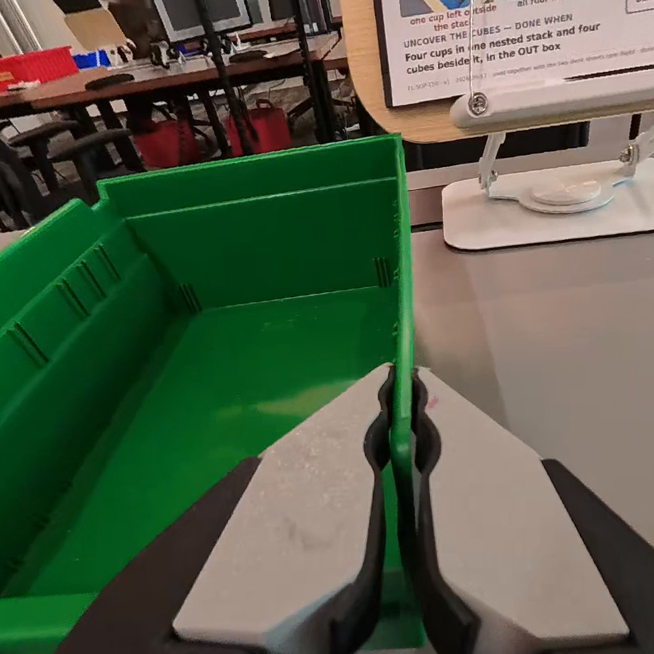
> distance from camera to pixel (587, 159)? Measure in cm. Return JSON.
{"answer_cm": 52.2}
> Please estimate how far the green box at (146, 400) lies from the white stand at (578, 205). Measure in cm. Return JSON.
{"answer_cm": 37.8}
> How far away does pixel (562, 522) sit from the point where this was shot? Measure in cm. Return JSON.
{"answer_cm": 7.1}
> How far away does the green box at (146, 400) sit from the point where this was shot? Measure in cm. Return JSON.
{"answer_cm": 32.2}
